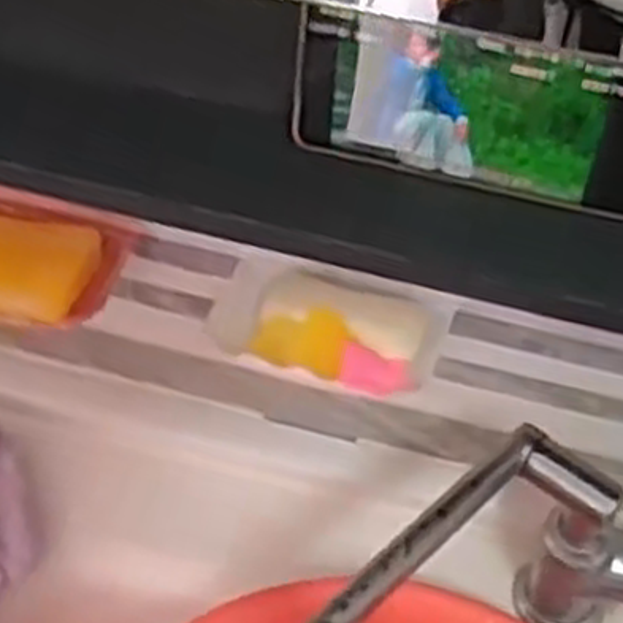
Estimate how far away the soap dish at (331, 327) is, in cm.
67.1
